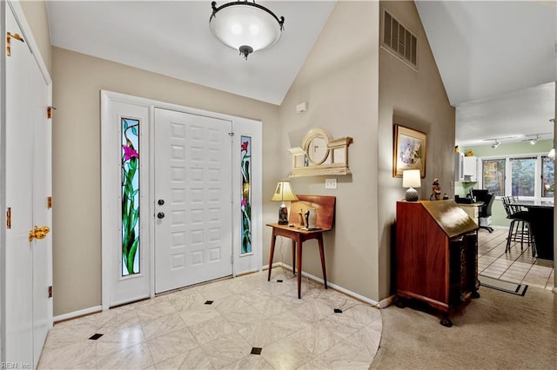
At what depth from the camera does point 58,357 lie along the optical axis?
1.89m

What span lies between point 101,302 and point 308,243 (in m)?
2.40

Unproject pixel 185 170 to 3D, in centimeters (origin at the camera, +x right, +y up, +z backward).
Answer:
(-112, 17, -312)

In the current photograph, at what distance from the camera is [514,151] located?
756 cm

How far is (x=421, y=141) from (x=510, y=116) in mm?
3225

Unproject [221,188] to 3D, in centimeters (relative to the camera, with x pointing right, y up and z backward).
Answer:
(-75, -4, -341)

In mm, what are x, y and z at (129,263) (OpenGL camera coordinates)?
(-1609, -849, -2781)

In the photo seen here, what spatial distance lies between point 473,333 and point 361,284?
0.98m

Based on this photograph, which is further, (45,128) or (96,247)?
(96,247)

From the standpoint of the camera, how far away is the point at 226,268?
11.4 feet

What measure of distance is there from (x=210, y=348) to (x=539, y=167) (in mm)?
9489

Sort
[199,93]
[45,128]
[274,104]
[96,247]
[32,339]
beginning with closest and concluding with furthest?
[32,339] < [45,128] < [96,247] < [199,93] < [274,104]

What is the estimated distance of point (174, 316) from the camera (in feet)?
8.13

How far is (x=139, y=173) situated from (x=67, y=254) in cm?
99

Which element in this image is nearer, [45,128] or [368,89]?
[45,128]

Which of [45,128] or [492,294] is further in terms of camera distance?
[492,294]

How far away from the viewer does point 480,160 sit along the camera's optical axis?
26.8 ft

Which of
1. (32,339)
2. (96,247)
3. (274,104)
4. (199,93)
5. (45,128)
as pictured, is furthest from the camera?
(274,104)

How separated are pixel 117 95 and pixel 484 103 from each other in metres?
5.36

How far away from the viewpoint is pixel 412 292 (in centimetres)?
261

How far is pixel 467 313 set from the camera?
2.54 meters

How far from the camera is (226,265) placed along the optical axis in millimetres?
3484

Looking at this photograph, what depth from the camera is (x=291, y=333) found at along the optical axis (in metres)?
2.19
